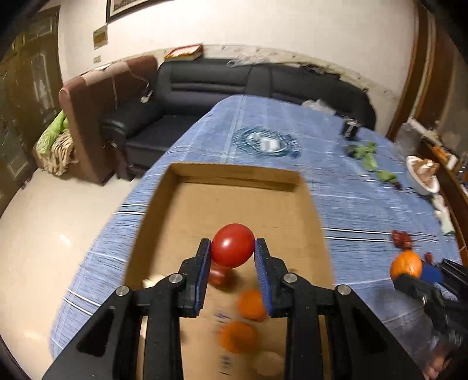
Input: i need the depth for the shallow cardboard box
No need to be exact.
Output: 26 cm
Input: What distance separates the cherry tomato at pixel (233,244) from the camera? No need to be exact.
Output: 11 cm
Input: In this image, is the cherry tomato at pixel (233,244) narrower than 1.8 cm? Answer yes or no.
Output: No
